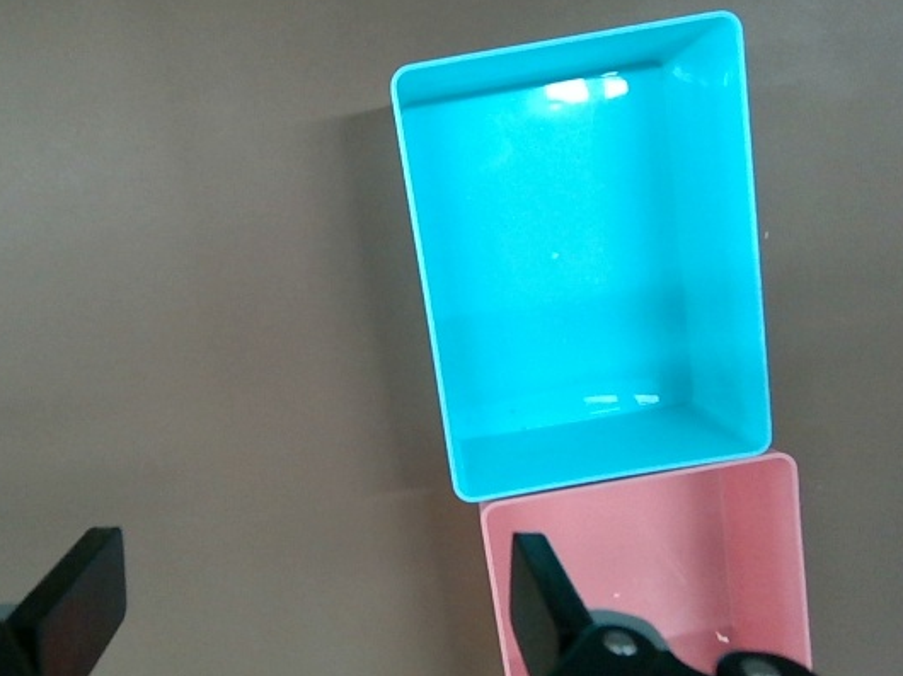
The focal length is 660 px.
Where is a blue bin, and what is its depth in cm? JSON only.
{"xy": [580, 167], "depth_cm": 55.7}
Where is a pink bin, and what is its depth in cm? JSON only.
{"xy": [687, 550], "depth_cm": 60.2}
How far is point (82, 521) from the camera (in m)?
0.602
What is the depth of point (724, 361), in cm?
52.3
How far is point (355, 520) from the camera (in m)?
0.601
